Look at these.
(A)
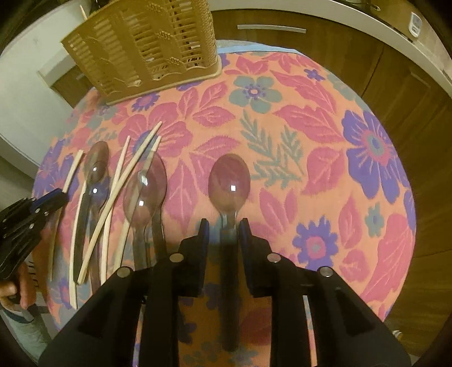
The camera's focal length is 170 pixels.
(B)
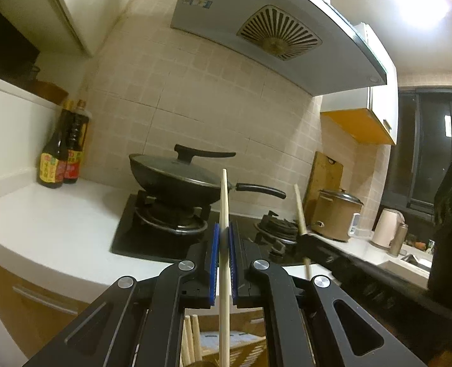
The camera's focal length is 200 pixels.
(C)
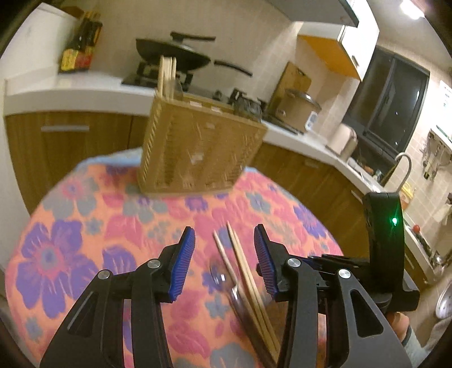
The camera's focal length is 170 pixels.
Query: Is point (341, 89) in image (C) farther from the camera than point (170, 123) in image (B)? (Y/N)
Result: Y
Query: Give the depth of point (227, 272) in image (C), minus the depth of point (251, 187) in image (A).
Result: 6 cm
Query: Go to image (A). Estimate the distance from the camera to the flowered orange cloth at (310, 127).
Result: About 15 cm
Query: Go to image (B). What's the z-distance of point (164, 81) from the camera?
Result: About 72 cm
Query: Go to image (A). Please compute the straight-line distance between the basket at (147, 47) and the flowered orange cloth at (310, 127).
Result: About 20 cm
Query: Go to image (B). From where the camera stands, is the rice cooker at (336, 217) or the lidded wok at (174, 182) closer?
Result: The lidded wok
